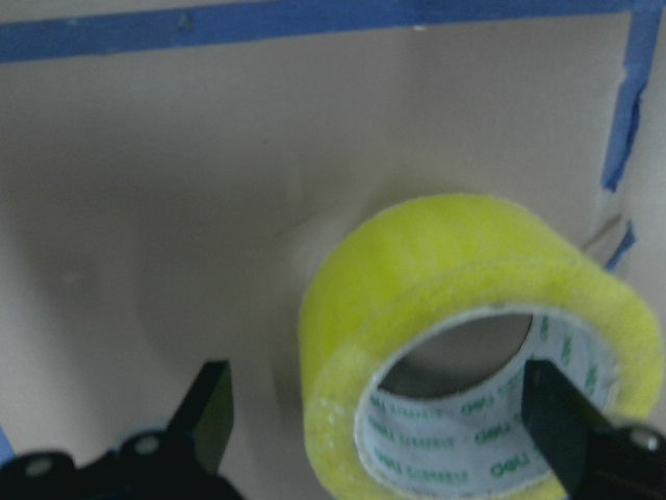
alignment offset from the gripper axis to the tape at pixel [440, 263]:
0.6 inches to the right, 1.6 inches up
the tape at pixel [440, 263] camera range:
5.2 inches
